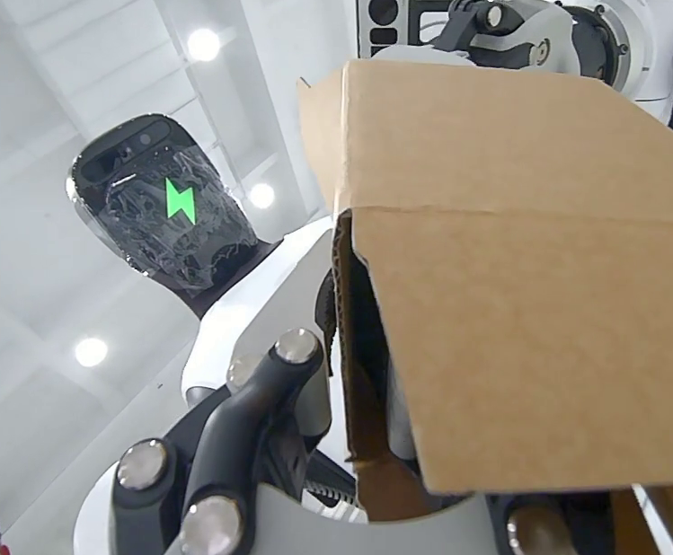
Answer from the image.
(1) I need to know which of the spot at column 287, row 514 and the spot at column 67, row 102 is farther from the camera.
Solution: For the spot at column 287, row 514 versus the spot at column 67, row 102, the deeper object is the spot at column 67, row 102.
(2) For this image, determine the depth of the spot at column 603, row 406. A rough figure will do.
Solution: Seen from the camera, the spot at column 603, row 406 lies at a depth of 6 cm.
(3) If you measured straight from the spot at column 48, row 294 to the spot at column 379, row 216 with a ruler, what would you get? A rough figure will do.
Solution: The distance from the spot at column 48, row 294 to the spot at column 379, row 216 is 439 cm.
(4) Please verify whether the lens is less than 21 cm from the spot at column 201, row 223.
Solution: No
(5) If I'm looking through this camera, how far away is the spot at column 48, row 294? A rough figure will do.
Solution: The depth of the spot at column 48, row 294 is 377 cm.
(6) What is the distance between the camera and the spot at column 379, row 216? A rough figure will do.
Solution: The distance from the camera to the spot at column 379, row 216 is 9 cm.
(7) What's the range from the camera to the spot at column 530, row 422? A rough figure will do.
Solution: The distance between the lens and the spot at column 530, row 422 is 6 cm.
